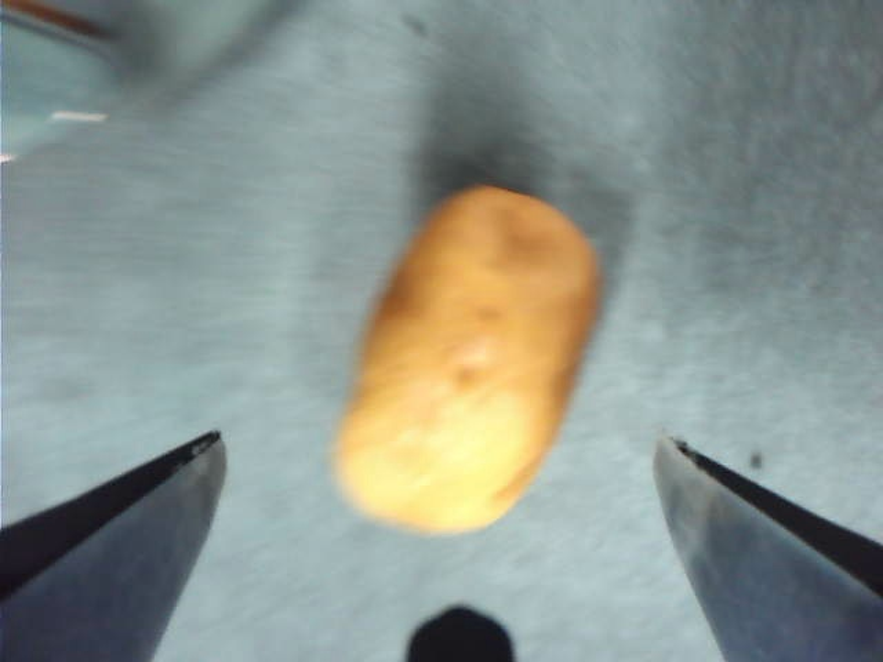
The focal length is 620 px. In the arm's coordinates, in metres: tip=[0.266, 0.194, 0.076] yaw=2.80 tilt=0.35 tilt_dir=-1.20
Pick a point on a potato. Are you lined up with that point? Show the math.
Potato: pixel (472, 362)
Where the gripper would land: (466, 429)
Gap right in the image: about 0.001 m
Gap up in the image: about 0.016 m
Image right, in the arm's axes = (cos(yaw), sin(yaw)) = (cos(2.80), sin(2.80)) = (-0.942, 0.335)
Image up, in the arm's axes = (-sin(yaw), cos(yaw)) = (-0.335, -0.942)
Move = gap right * image right + gap up * image up = 0.001 * (-0.942, 0.335) + 0.016 * (-0.335, -0.942) = (-0.006, -0.015) m
Target = tip + move = (0.266, 0.194) + (-0.006, -0.015) = (0.260, 0.179) m
Distance to move = sqrt((-0.006)^2 + (-0.015)^2) = 0.016 m
Lined up (within 0.02 m)? 0.016 < 0.02, so yes
